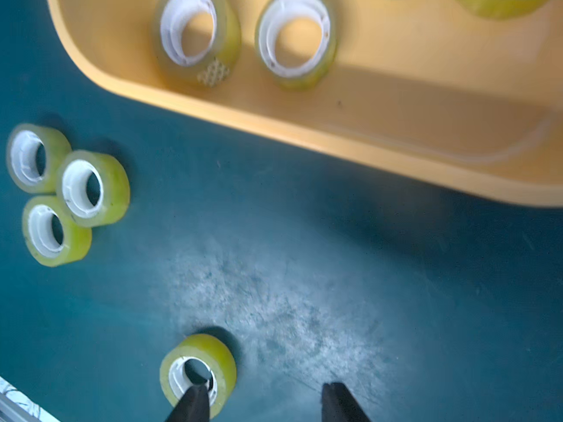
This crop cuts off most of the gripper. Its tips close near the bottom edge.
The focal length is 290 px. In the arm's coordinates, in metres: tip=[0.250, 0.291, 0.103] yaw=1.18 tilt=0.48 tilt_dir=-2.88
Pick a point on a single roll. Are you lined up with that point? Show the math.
Single roll: at (202, 353)
Where the gripper would land: (302, 320)
Gap right in the image: about -0.061 m
Gap up in the image: about -0.022 m
Image right, in the arm's axes = (cos(yaw), sin(yaw)) = (cos(1.18), sin(1.18)) = (0.381, 0.925)
Image up, in the arm's axes = (-sin(yaw), cos(yaw)) = (-0.925, 0.381)
Move = gap right * image right + gap up * image up = -0.061 * (0.381, 0.925) + (-0.022) * (-0.925, 0.381) = (-0.003, -0.065) m
Goal = tip + move = (0.250, 0.291) + (-0.003, -0.065) = (0.247, 0.226) m
Distance to move = sqrt((-0.003)^2 + (-0.065)^2) = 0.065 m
Lined up (within 0.02 m)? 0.065 >= 0.02, so no
